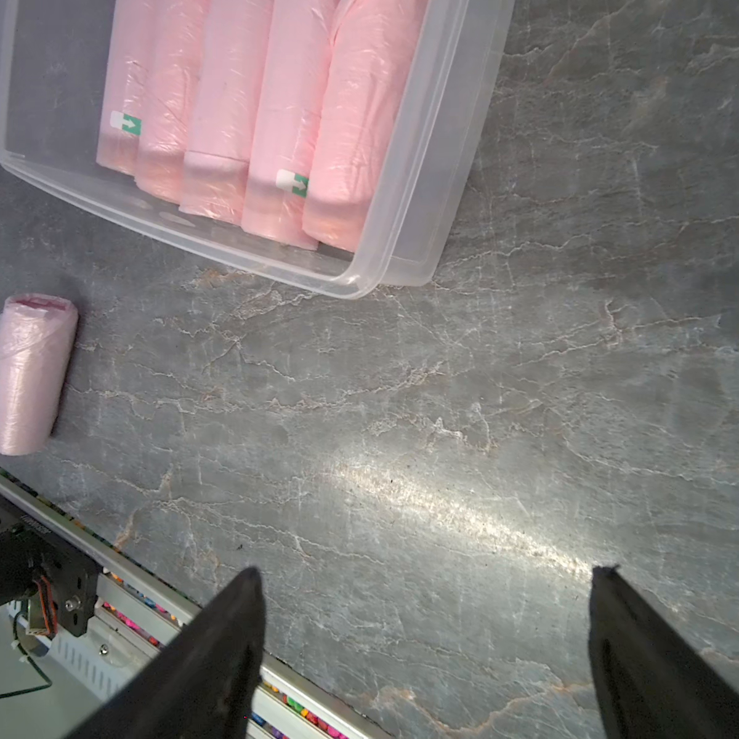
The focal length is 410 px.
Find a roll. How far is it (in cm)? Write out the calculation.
Position in the image: (27, 340)
Opposite edges: (0, 453), (37, 294)
Apparent size = √((37 - 0)² + (453 - 294)²) = 163 px
Real size ≈ 13.7 cm
Distance from the camera = focal length × real size / apparent size = 410 × 13.7 / 163 = 34.5 cm
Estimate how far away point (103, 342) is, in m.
0.366
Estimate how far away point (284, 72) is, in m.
0.219
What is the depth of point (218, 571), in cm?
32.4
